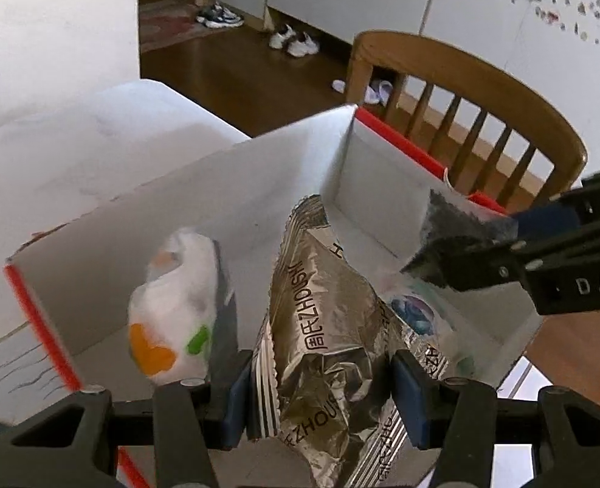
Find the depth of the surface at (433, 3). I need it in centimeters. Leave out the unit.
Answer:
164.8
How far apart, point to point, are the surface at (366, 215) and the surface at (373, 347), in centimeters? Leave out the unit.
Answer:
27.3
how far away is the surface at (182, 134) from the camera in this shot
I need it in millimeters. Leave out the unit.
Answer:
474
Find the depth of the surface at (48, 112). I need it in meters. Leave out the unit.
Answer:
0.481
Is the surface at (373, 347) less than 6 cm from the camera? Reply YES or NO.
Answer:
NO
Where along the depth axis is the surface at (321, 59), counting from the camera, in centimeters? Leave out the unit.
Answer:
225.4
